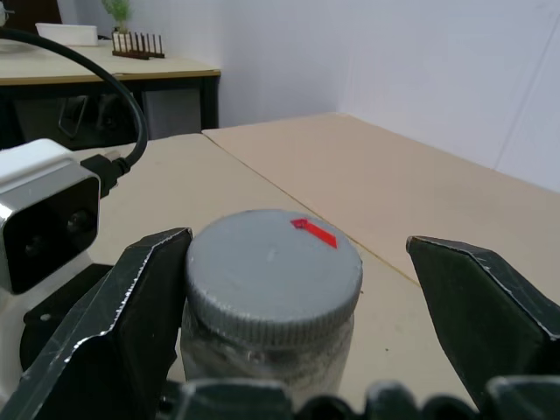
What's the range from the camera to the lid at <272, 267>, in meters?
Approx. 0.082 meters.
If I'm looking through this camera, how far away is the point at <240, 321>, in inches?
Approx. 2.7 inches.
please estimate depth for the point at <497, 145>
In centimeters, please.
Approx. 59.3 centimeters.
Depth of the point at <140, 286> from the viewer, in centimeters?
Approx. 6.6 centimeters.
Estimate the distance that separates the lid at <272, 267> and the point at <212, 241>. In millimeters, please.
Approx. 18 millimeters.
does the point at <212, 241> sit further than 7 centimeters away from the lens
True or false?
True.
